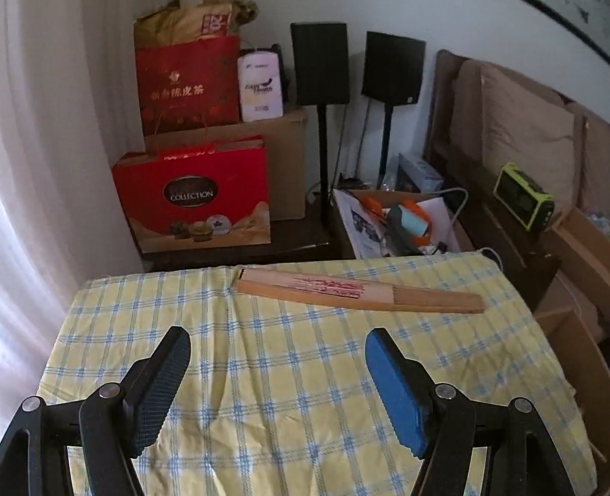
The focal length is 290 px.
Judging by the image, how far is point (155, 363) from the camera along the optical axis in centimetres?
8.0

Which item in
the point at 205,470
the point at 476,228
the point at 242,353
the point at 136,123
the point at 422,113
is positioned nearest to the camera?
the point at 205,470

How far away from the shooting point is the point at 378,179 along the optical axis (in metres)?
1.03

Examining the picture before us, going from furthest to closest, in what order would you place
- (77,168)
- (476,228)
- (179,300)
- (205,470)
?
(476,228)
(77,168)
(179,300)
(205,470)

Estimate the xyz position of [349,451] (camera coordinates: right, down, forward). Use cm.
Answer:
(4.0, 16.2, 19.4)

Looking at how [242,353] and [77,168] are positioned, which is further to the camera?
[77,168]

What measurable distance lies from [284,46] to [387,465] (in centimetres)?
106.1

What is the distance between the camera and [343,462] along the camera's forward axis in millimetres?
187

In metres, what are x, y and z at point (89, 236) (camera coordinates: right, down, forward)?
(-0.361, -0.022, 0.400)

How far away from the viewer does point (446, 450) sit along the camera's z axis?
50 mm

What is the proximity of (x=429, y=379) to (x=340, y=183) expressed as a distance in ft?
3.27

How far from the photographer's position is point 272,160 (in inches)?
25.88

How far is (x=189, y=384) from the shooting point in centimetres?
23.6

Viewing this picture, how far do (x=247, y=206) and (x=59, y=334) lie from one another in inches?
17.68

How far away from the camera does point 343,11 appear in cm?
74.9

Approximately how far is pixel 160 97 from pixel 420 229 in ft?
2.27

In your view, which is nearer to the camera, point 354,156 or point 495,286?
point 495,286

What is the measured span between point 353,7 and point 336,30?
1.133ft

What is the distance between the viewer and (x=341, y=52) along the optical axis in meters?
0.61

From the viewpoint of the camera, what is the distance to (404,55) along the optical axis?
691mm

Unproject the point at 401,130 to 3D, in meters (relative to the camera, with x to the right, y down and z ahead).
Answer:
(0.383, -0.454, 1.042)

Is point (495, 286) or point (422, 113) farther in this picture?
point (422, 113)

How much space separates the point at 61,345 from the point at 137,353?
11.6cm
